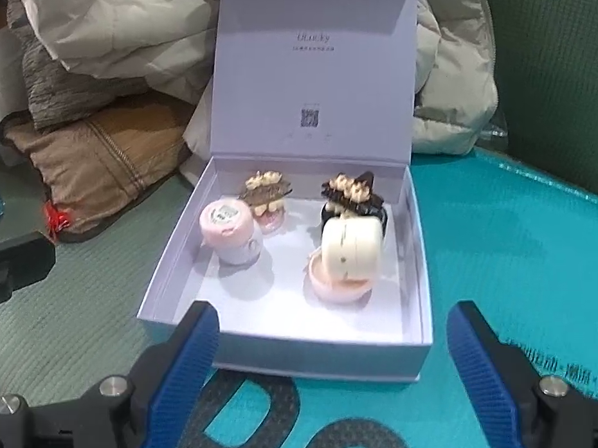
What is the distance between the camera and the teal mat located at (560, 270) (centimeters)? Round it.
38cm
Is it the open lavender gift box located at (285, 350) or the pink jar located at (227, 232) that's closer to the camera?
the open lavender gift box
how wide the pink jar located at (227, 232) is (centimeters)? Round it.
5cm
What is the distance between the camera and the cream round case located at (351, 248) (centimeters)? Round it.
31cm
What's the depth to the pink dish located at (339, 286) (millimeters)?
339mm
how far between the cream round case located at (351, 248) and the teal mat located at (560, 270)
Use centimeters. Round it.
25cm
